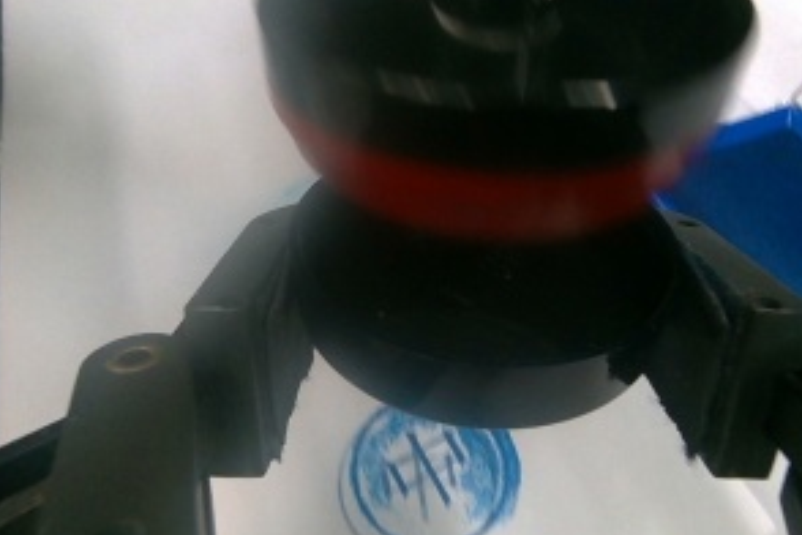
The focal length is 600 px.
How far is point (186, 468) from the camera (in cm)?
5.3
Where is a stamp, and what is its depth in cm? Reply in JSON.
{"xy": [429, 473], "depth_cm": 14.9}
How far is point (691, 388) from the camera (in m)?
0.078
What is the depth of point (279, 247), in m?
0.084
